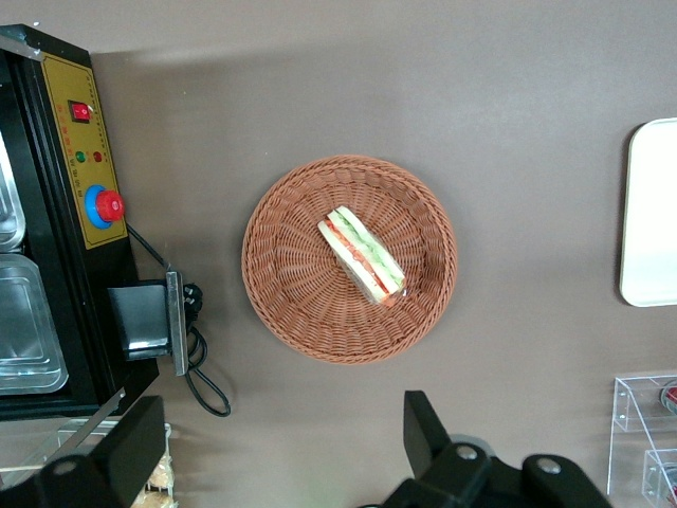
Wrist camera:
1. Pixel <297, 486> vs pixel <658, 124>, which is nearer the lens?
Pixel <658, 124>
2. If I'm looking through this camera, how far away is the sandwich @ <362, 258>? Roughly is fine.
51 centimetres
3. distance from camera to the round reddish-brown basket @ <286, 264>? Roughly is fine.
61 centimetres
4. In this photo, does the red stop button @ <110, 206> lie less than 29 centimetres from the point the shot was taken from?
No
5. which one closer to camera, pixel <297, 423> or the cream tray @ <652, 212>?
The cream tray @ <652, 212>
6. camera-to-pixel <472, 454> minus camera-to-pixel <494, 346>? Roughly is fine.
-53 centimetres
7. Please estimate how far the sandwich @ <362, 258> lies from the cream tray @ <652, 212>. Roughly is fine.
42 centimetres
